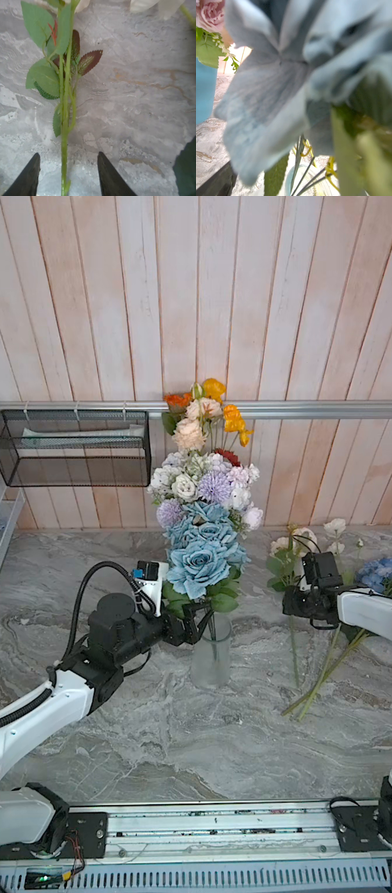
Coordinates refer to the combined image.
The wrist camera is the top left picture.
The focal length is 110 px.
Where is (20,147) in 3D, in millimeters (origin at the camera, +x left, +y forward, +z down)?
(89, 109, 55)

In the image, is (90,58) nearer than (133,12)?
Yes

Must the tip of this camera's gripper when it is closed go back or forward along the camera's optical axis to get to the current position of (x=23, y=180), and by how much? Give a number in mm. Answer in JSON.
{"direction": "back", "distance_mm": 38}

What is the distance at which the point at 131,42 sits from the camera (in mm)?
134

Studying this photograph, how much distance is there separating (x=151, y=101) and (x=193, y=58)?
2.23 inches

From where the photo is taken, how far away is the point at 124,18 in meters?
0.136

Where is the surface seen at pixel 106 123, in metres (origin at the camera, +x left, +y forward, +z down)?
(-0.007, 0.122, 0.025)

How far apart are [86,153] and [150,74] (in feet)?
0.334

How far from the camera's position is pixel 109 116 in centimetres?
12.3

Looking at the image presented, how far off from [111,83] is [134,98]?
0.027 metres

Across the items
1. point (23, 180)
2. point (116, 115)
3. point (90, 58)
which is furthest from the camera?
point (116, 115)

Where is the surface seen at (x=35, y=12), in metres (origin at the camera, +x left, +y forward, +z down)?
(0.070, 0.108, -0.091)

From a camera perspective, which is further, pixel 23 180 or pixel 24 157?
pixel 24 157

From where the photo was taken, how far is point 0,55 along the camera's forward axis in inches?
4.62

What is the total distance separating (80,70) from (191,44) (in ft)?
0.379

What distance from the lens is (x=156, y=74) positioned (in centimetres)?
13.2

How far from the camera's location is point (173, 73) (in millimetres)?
134

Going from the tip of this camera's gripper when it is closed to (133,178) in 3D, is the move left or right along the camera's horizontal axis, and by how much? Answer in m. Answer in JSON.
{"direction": "right", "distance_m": 0.059}

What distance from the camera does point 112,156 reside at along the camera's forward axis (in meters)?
0.119

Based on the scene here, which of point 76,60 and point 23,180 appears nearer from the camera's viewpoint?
point 23,180

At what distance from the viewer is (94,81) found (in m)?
0.125

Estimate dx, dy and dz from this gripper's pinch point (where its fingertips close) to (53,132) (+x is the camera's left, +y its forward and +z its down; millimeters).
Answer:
(23, 23, -12)

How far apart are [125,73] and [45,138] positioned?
0.111 meters

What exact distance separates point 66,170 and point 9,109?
0.094 m

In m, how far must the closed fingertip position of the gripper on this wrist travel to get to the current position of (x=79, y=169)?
0.031

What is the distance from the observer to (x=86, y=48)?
0.129 meters

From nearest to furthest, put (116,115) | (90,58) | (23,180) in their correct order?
(23,180)
(90,58)
(116,115)
